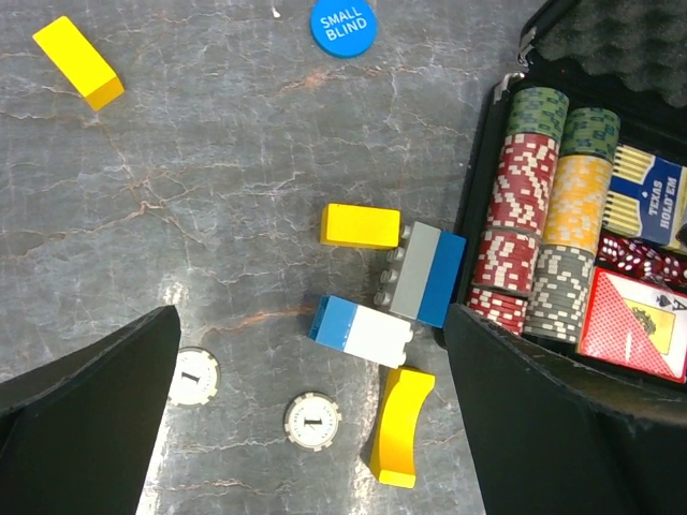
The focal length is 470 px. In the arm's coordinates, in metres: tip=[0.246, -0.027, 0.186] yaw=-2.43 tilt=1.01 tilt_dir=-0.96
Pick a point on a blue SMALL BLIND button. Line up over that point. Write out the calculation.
Blue SMALL BLIND button: at (342, 20)
Where the gripper would land: (274, 317)
Gap right in the image: about 0.048 m
Gap up in the image: about 0.218 m
Image right, in the arm's axes = (cos(yaw), sin(yaw)) = (cos(-2.43), sin(-2.43)) = (-0.757, -0.653)
Image up, in the arm's axes = (-sin(yaw), cos(yaw)) = (0.653, -0.757)
Move = gap right * image right + gap up * image up = 0.048 * (-0.757, -0.653) + 0.218 * (0.653, -0.757) = (0.106, -0.196) m
Target = tip + move = (0.246, -0.027) + (0.106, -0.196) = (0.352, -0.223) m
Length of the move = sqrt(0.106^2 + (-0.196)^2) = 0.223 m
Lined up already (within 0.02 m)? 0.223 >= 0.02, so no
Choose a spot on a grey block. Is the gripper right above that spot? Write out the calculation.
Grey block: at (403, 279)
Where the gripper would land: (274, 317)
Gap right in the image: about 0.083 m
Gap up in the image: about 0.025 m
Image right, in the arm's axes = (cos(yaw), sin(yaw)) = (cos(-2.43), sin(-2.43)) = (-0.757, -0.653)
Image up, in the arm's axes = (-sin(yaw), cos(yaw)) = (0.653, -0.757)
Move = gap right * image right + gap up * image up = 0.083 * (-0.757, -0.653) + 0.025 * (0.653, -0.757) = (-0.047, -0.073) m
Target = tip + move = (0.246, -0.027) + (-0.047, -0.073) = (0.199, -0.100) m
Length of the move = sqrt((-0.047)^2 + (-0.073)^2) = 0.087 m
Lined up (within 0.02 m)? 0.087 >= 0.02, so no
